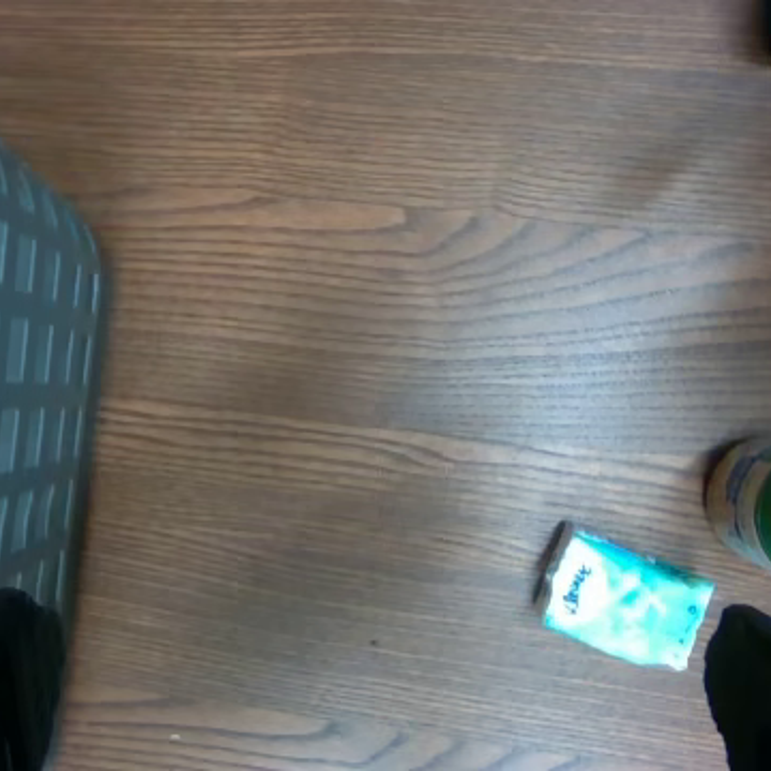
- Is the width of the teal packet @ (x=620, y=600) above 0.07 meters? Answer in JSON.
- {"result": false}
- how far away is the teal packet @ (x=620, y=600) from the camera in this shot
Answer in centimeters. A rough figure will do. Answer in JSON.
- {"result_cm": 34}
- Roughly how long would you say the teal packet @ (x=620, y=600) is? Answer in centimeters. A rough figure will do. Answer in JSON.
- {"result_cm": 8}
